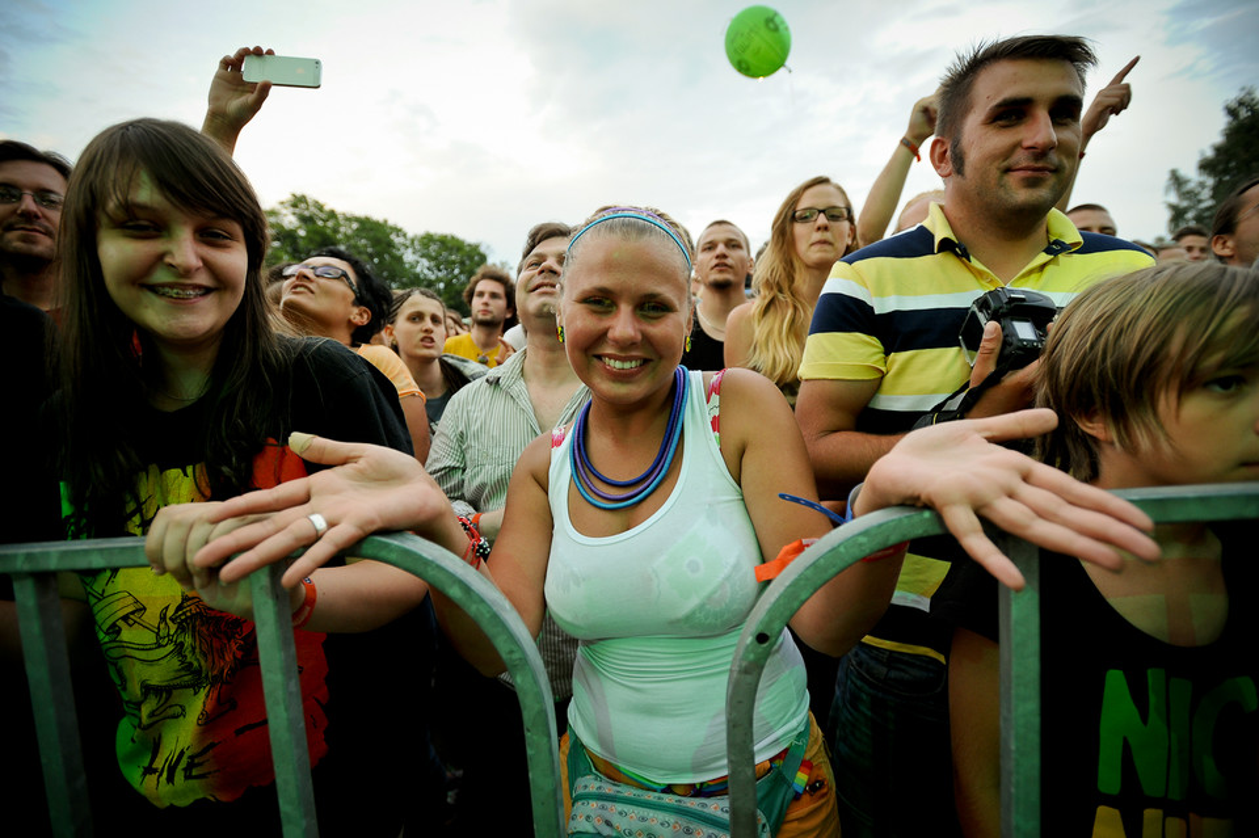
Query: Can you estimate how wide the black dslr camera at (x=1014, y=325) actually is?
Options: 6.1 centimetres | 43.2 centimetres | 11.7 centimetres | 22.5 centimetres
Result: 11.7 centimetres
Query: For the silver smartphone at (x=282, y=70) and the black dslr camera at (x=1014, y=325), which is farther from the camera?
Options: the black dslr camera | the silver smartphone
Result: the silver smartphone
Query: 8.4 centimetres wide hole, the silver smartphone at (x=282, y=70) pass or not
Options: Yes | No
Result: Yes
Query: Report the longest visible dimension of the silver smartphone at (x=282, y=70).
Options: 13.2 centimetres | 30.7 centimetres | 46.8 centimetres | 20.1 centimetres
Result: 13.2 centimetres
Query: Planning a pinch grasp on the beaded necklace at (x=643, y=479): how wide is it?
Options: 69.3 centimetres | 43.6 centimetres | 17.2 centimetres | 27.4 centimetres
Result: 17.2 centimetres
